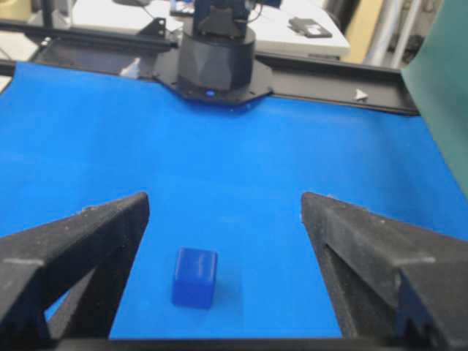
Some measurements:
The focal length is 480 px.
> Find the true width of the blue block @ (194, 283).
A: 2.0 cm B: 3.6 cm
B
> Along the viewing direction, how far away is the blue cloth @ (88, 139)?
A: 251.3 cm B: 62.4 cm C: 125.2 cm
B
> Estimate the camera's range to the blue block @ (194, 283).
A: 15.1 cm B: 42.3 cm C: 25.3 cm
B
